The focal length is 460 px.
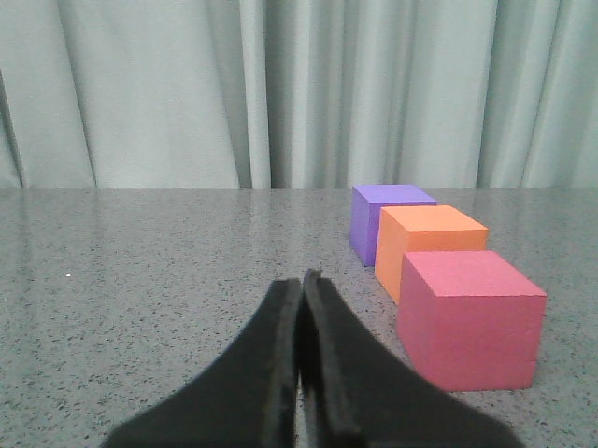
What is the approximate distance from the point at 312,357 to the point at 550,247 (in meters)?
0.45

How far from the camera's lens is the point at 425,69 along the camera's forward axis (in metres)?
0.64

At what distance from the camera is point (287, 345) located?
85mm

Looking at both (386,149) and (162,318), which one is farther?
(386,149)

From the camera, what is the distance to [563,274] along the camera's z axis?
398 millimetres

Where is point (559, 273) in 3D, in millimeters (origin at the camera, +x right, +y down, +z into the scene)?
(225, 61, 400)

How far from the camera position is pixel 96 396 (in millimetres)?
245

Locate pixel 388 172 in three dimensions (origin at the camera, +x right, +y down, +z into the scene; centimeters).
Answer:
(13.2, -4.6, 68.5)

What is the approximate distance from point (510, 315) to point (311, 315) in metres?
0.18

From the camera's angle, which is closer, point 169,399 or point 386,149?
point 169,399

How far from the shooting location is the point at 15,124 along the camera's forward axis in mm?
610

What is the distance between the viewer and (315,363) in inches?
3.47

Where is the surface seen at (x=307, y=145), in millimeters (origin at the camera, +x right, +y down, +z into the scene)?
(12, -83, 649)

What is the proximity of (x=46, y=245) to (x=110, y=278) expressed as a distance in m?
0.11

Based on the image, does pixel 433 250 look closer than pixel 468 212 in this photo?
Yes

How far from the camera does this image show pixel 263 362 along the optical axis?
0.254ft

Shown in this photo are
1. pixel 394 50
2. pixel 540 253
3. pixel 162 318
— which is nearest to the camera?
pixel 162 318

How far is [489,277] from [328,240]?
22.0cm

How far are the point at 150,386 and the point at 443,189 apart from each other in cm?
53.1

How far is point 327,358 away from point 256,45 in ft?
1.86

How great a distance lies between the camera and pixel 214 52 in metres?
0.61

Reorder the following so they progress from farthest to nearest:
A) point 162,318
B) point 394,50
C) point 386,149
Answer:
point 386,149, point 394,50, point 162,318

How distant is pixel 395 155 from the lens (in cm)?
68.1
